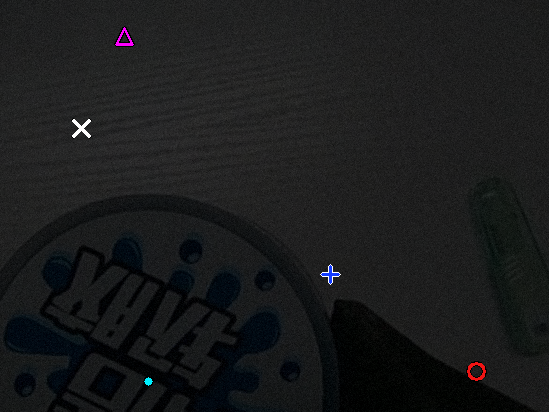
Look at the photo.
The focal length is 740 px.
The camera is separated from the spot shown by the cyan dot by 113 mm.
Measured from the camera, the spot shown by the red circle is 367 mm away.
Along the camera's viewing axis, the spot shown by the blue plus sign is 361 mm out.
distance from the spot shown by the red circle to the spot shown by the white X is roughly 225 mm
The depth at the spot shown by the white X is 351 mm.
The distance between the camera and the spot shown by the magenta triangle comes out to 361 mm.
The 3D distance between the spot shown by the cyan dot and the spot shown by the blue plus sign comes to 252 mm.
